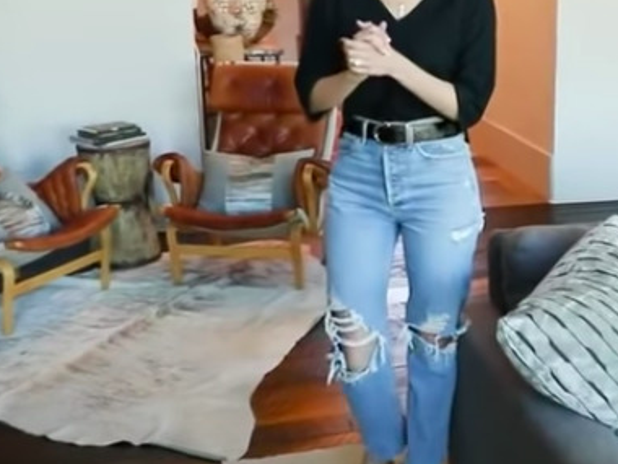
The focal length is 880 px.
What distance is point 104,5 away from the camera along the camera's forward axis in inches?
171

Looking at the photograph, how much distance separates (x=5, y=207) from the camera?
12.2ft

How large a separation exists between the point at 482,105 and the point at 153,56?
2.89 m

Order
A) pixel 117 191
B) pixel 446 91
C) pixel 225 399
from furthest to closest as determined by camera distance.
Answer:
pixel 117 191
pixel 225 399
pixel 446 91

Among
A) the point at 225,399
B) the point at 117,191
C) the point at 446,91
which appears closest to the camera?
the point at 446,91

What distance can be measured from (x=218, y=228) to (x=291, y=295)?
16.3 inches

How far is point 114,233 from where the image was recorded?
4113 mm

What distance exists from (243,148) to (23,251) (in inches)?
43.8

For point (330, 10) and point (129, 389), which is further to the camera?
point (129, 389)

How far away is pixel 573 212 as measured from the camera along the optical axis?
4738 mm

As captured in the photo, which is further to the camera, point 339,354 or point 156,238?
point 156,238

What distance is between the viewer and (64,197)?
3921mm

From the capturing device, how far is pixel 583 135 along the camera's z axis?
15.9 ft

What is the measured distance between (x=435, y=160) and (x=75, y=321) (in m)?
2.12

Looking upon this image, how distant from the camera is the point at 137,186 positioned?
4.12 meters

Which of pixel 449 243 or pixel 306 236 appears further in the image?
pixel 306 236

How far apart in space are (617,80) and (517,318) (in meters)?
3.61

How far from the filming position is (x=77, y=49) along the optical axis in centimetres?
438

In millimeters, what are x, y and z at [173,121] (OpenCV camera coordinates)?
(-670, -563, 4520)

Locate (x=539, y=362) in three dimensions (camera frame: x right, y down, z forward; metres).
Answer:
(0.42, 0.24, 1.56)

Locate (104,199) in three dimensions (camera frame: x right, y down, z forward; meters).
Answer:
(-0.89, -0.15, 4.05)

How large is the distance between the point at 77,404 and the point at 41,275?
983mm

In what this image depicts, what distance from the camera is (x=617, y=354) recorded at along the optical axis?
1576 mm
